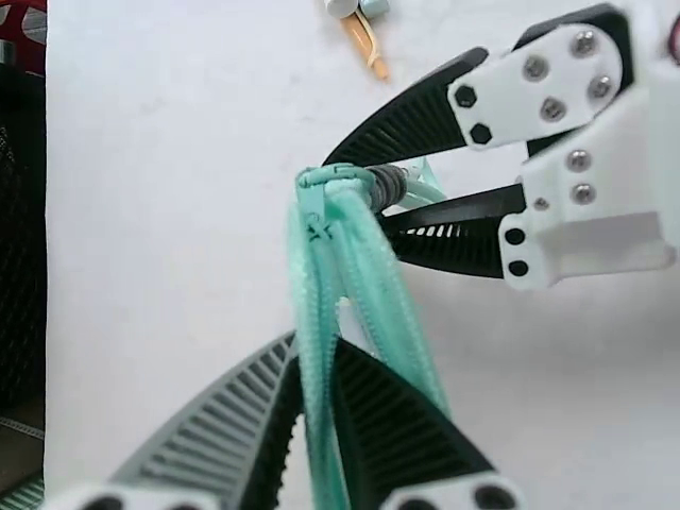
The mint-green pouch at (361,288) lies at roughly 0.125 m from the camera.
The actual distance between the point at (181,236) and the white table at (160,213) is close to 0.028 m.
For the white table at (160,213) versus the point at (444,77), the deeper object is the white table at (160,213).
